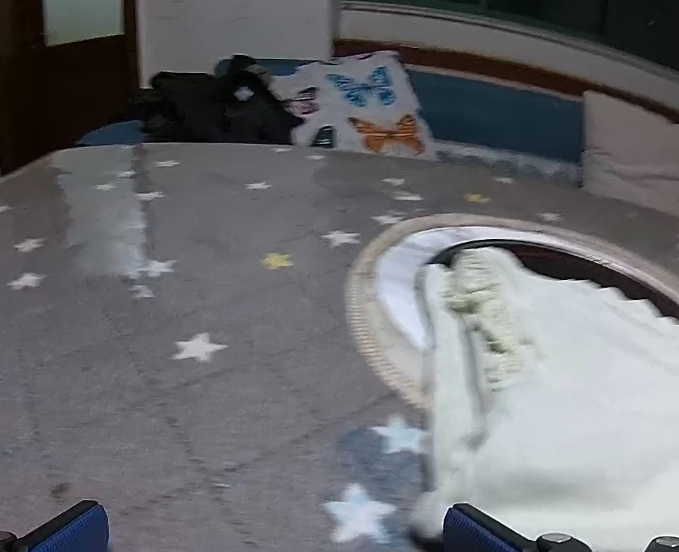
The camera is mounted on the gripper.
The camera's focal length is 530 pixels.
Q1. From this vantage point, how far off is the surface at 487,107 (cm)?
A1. Around 177.6 cm.

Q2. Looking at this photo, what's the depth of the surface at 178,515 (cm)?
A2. Around 15.5 cm.

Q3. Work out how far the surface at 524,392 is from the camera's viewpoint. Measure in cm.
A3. Around 20.4 cm.

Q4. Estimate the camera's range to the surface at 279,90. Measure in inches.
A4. Around 64.5 in.

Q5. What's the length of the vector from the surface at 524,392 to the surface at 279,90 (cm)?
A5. Around 160.0 cm.

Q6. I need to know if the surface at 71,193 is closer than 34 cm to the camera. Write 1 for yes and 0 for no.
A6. 0

